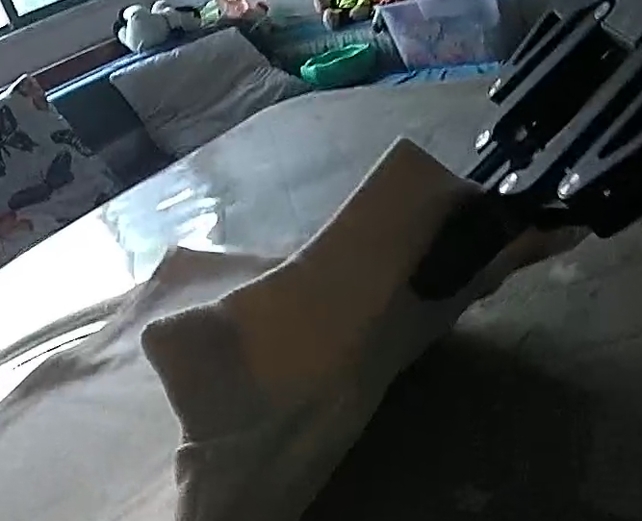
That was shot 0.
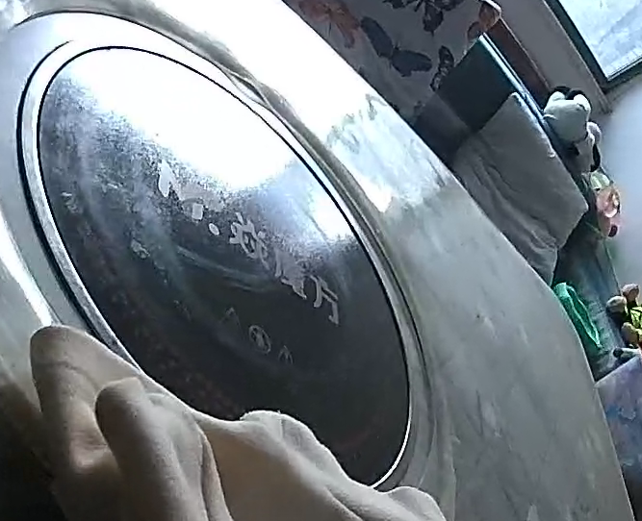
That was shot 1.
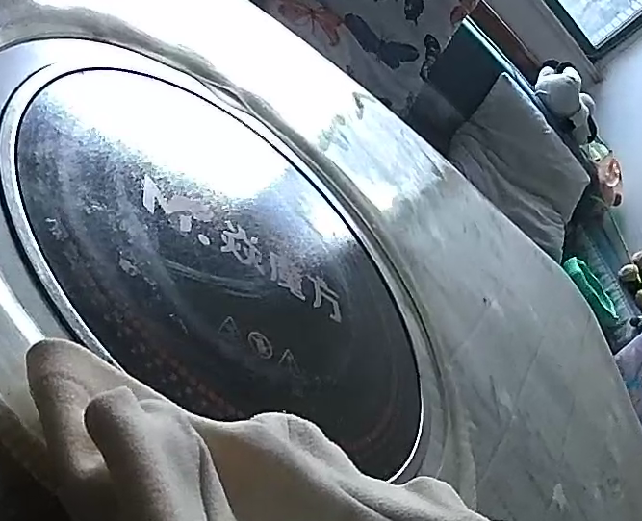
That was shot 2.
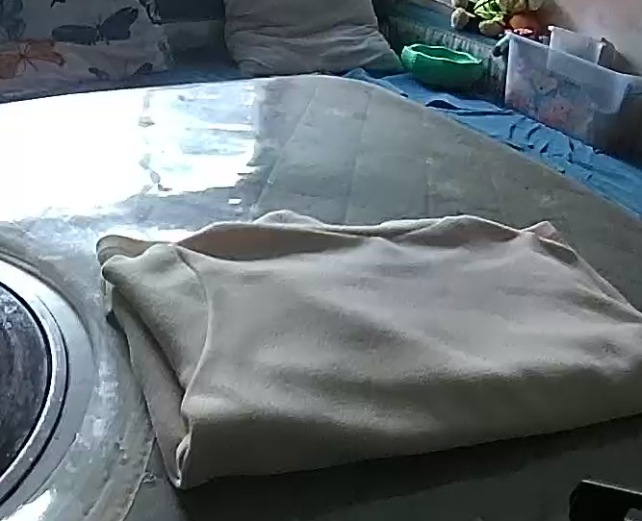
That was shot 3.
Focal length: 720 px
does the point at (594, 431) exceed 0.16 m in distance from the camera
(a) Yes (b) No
a
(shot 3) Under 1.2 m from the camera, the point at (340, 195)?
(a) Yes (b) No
a
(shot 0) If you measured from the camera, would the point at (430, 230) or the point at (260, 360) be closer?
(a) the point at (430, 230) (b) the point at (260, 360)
b
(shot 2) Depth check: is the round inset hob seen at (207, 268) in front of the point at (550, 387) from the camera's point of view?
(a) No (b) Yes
b
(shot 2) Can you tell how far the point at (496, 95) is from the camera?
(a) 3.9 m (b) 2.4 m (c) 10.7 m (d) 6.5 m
b
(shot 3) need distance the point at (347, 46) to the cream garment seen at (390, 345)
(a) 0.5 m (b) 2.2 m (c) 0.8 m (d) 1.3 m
b
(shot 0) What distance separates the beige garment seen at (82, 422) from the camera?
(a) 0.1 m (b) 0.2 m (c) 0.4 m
c
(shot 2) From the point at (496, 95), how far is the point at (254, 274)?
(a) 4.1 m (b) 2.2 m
b
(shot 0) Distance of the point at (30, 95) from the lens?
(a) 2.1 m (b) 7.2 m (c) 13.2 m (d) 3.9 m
a
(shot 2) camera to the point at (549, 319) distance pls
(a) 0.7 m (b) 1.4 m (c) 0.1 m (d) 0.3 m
a
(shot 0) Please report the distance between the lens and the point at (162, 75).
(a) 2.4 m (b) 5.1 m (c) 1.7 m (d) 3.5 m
a
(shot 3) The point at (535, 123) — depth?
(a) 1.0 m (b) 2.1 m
b
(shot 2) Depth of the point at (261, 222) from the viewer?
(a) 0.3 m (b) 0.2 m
a
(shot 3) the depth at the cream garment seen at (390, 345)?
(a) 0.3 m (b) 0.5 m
a
